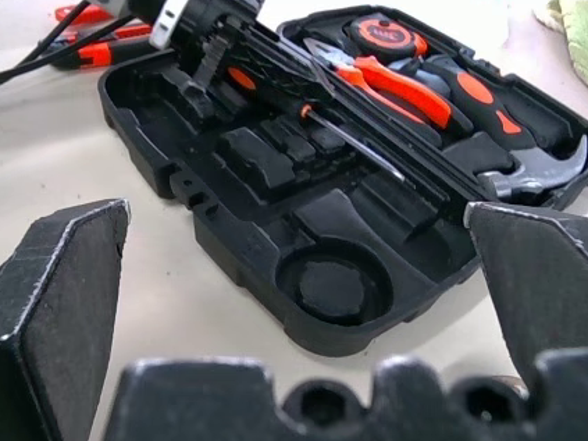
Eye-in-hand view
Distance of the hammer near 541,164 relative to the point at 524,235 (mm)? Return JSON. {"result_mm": 306}
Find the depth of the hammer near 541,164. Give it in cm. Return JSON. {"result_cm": 36.3}
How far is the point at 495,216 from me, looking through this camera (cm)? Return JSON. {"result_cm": 9.7}
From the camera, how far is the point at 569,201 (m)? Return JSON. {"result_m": 0.349}
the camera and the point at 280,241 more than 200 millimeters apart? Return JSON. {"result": true}
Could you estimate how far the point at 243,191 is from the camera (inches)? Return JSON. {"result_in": 12.5}
